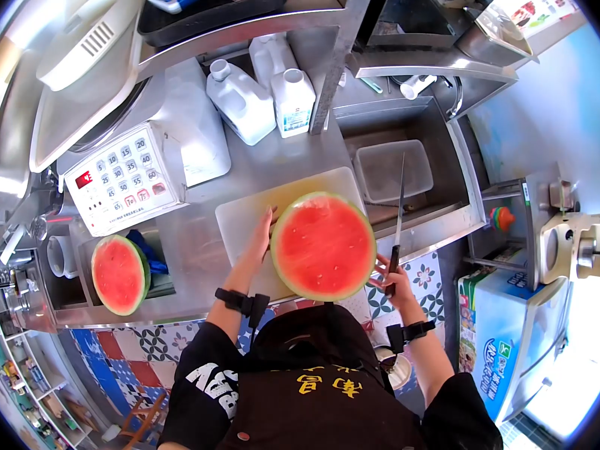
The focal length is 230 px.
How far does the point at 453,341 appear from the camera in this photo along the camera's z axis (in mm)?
1465

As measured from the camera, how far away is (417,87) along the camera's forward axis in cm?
53.7

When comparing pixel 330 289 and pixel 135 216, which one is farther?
pixel 330 289

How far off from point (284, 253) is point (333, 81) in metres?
0.351

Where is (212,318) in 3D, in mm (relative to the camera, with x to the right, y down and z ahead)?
(-155, 167, 366)

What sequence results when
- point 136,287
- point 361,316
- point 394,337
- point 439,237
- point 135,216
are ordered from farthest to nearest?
point 361,316, point 439,237, point 136,287, point 394,337, point 135,216

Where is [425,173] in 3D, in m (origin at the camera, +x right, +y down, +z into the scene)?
(0.534, -0.212, 0.856)

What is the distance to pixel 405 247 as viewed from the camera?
634 mm

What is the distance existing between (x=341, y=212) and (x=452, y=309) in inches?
64.98

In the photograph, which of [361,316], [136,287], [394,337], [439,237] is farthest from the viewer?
[361,316]

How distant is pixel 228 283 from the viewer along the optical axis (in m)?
0.401

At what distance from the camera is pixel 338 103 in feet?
2.111

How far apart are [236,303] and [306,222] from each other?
221mm

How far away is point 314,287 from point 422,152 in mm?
738

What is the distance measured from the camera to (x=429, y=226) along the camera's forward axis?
639 millimetres

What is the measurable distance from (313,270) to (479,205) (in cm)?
66.6

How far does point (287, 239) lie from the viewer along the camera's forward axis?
484 millimetres

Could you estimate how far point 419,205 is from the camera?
3.045ft

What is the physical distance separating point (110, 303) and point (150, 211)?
51.9 cm

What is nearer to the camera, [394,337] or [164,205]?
[164,205]

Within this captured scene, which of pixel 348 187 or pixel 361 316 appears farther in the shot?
pixel 361 316

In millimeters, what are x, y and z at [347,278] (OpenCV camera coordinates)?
(104, 118, 486)

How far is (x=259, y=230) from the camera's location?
43.9 centimetres
